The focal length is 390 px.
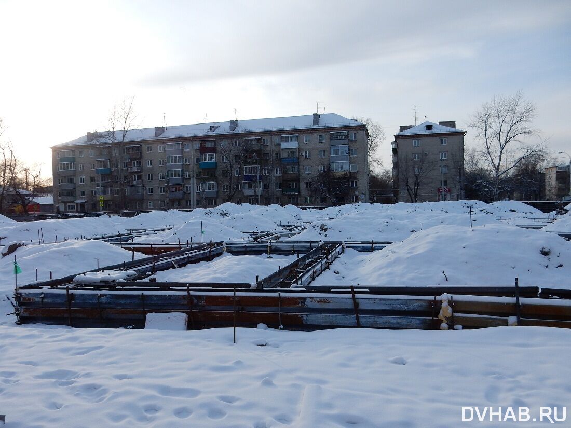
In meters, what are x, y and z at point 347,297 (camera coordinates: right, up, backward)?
(0.98, -1.32, -6.24)

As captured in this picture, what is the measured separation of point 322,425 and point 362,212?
24.9m

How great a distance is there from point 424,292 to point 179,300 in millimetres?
4279

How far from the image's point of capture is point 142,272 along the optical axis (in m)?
10.7

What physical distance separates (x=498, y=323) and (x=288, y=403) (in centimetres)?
360

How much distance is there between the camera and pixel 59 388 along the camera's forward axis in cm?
427

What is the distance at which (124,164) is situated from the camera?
61281 millimetres

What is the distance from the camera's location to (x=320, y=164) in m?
53.6

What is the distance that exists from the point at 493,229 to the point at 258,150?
46.6 m

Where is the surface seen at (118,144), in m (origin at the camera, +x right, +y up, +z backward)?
(-25.62, 10.68, -60.44)

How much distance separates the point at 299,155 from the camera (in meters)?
54.5

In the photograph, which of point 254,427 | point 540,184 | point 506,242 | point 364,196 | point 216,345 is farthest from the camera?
point 540,184

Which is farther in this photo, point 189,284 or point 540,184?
point 540,184

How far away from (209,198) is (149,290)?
51.4 m

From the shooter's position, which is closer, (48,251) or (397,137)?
(48,251)

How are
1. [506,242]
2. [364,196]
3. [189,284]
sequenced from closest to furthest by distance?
[189,284] → [506,242] → [364,196]

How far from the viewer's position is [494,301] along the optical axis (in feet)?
18.9

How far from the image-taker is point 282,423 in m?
3.52

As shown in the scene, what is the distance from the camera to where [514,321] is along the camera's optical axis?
5.65m

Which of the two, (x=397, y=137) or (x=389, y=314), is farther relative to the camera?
(x=397, y=137)

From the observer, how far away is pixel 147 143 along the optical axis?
196ft

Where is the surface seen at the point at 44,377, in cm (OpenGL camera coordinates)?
(-282, -191, -460)

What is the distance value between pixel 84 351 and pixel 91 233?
20816 millimetres
